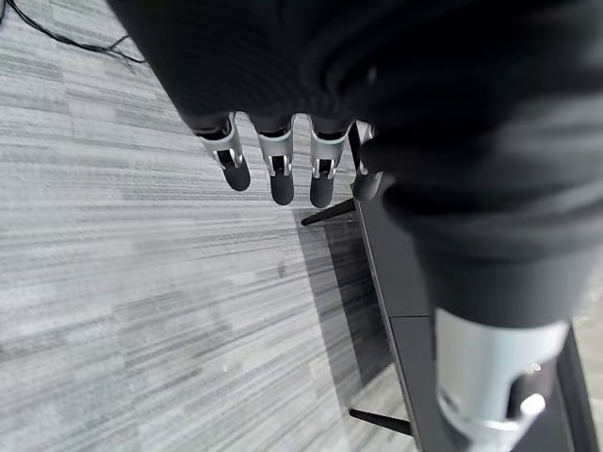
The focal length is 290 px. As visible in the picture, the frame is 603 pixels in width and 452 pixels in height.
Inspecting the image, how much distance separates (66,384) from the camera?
0.50 metres

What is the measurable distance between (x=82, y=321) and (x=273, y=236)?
0.50 meters

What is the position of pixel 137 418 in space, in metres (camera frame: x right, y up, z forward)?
(-0.322, -0.327, 0.560)

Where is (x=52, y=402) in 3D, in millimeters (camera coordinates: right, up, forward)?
(-416, -256, 480)

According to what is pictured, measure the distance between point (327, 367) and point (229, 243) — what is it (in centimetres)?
51.7

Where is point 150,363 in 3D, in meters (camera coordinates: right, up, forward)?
(-0.315, -0.235, 0.592)

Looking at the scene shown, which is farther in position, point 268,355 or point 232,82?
point 268,355

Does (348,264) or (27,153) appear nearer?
(27,153)

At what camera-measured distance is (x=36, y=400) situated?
46.7 centimetres

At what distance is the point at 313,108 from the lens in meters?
0.08

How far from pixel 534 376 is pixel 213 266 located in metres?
0.72

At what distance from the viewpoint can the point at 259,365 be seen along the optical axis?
30.63 inches

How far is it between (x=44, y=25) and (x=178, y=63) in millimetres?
802

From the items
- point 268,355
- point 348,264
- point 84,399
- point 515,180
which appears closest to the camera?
point 515,180

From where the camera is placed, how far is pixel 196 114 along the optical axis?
0.09 m

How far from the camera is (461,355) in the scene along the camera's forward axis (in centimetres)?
6.4

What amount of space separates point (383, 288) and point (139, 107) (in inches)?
28.93

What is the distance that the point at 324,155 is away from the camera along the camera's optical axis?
0.513 ft

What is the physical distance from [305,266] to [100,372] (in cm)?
58.8

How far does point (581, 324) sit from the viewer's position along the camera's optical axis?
0.53 meters

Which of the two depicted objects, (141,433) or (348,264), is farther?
(348,264)

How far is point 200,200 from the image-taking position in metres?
0.73

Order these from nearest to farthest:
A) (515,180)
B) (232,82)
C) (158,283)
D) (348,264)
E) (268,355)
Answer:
(515,180)
(232,82)
(158,283)
(268,355)
(348,264)
